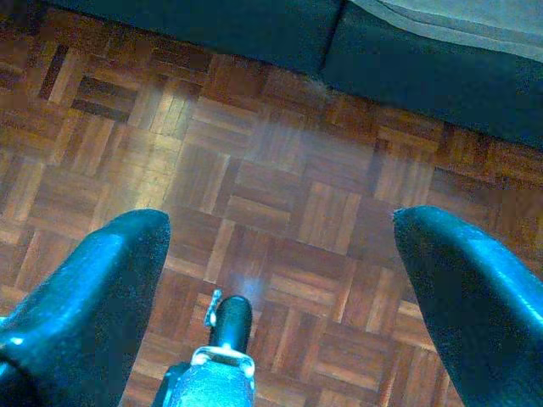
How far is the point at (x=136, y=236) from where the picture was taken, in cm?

7.8 centimetres

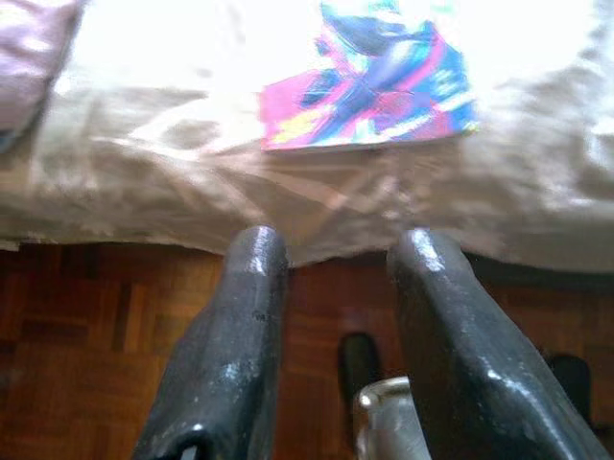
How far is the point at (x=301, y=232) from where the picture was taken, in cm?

29.2 centimetres

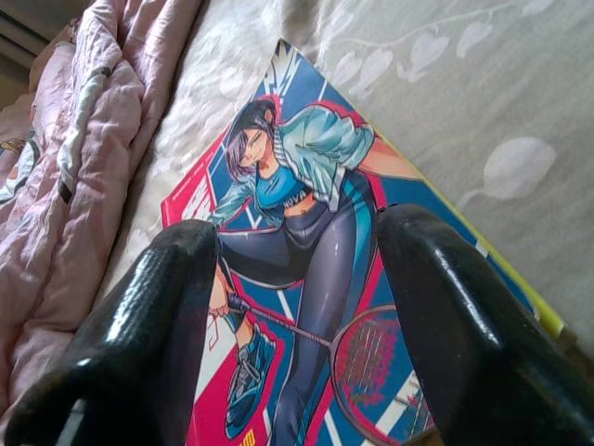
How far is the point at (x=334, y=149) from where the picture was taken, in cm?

15.0 centimetres

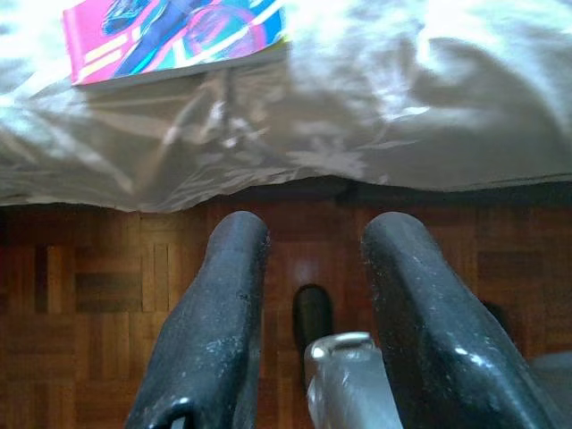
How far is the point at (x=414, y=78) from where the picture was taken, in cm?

23.6 centimetres

